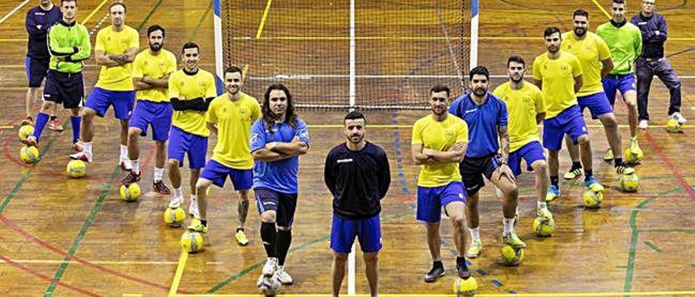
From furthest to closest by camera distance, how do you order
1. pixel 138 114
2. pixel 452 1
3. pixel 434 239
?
pixel 452 1
pixel 138 114
pixel 434 239

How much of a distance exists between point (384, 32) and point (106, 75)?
9138 mm

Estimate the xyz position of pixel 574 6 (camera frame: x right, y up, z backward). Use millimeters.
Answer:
(4914, 3078, -27266)

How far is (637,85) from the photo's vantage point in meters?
19.0

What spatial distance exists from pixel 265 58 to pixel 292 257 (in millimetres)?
9165

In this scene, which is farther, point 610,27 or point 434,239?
point 610,27

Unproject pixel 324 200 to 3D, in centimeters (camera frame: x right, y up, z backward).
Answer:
(-29, -67, -1628)

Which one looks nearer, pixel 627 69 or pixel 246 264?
pixel 246 264

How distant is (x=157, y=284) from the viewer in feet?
44.8

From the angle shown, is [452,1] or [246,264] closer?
[246,264]

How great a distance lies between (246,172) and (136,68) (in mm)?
2450

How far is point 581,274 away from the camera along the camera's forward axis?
546 inches

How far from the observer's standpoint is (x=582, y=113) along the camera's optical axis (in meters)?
16.0

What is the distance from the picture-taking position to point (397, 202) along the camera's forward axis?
635 inches

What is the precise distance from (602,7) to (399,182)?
11.8 meters

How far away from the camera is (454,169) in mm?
13320

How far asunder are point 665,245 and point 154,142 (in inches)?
303

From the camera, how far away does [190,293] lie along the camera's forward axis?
529 inches

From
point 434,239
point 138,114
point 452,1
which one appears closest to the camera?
point 434,239

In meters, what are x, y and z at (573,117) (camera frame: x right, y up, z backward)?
(2.81, 0.39, -15.63)

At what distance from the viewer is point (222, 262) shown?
46.8 ft

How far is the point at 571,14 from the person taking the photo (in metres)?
26.6

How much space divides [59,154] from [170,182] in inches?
82.3
